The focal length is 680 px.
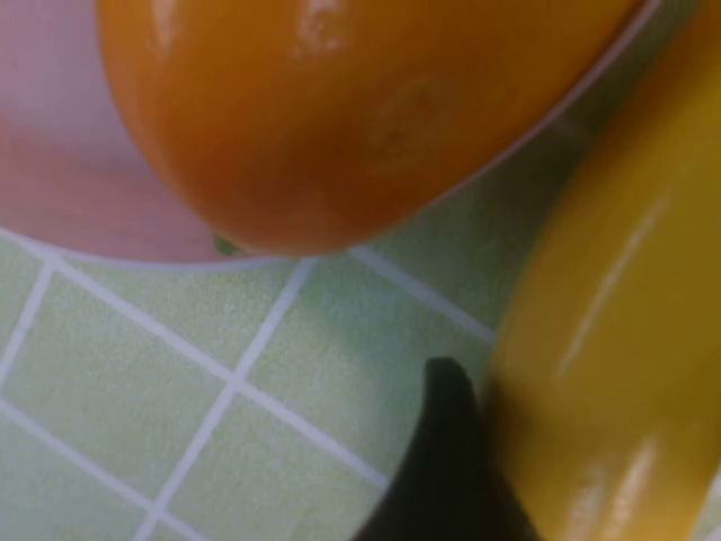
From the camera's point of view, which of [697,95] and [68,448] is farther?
[68,448]

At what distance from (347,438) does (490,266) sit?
4.8 cm

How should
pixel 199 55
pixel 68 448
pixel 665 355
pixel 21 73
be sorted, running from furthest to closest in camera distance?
pixel 68 448 > pixel 21 73 > pixel 665 355 > pixel 199 55

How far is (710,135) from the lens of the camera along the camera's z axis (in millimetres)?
86

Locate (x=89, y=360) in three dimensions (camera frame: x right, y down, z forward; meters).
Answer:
(-0.058, 0.018, 0.150)

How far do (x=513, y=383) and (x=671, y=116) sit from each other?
4.3 centimetres

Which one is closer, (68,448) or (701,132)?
(701,132)

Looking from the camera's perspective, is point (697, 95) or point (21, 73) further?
point (21, 73)

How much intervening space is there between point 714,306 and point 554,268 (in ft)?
0.07

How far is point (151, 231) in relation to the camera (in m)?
0.13

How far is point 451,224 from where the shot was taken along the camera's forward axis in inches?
5.01

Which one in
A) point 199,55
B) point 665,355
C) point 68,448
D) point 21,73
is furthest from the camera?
point 68,448

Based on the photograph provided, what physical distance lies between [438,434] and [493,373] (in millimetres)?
20

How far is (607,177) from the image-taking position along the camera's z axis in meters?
0.10

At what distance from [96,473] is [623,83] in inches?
5.41

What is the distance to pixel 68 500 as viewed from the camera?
6.36 inches

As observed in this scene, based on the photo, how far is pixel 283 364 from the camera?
14.2 cm

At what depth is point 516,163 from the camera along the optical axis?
0.12m

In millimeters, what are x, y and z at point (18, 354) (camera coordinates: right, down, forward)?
(-75, 17, 154)

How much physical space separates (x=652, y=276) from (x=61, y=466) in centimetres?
13.5

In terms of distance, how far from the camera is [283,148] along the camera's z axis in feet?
0.27

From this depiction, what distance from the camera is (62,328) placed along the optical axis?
0.15 meters

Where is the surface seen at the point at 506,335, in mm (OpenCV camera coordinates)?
(25, 9, 107)
